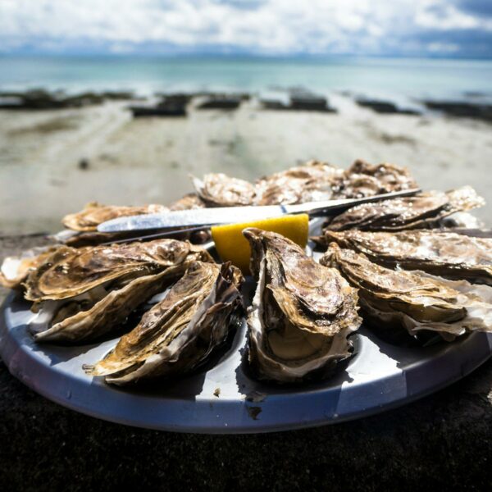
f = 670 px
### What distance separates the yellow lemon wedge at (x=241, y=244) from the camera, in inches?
~15.6 inches

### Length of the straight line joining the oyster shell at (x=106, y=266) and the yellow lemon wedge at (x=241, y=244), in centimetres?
~8.0 centimetres

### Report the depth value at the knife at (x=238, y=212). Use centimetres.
~42.3 centimetres

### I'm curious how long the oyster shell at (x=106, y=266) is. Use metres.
~0.103 metres

